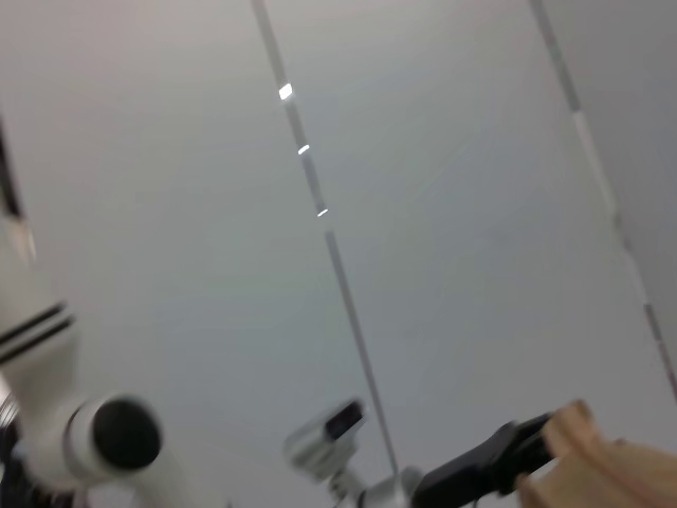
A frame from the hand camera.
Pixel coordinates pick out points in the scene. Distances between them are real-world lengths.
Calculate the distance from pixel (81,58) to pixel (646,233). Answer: 814 mm
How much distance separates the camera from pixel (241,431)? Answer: 852 mm
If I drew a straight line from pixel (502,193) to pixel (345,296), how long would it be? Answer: 270 mm
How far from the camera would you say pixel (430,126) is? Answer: 923 mm
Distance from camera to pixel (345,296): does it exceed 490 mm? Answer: Yes
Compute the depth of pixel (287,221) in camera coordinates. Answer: 897 mm
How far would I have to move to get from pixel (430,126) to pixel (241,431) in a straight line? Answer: 498 mm
